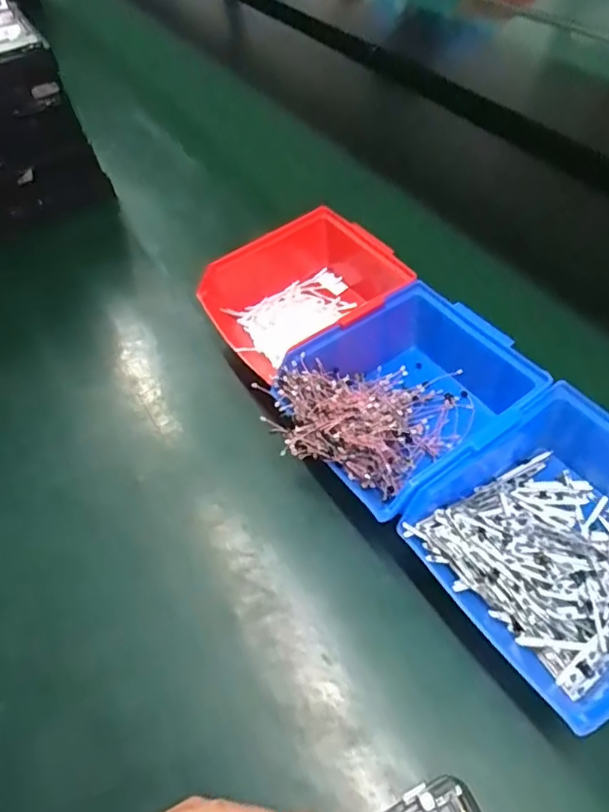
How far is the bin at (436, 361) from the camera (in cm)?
38.1
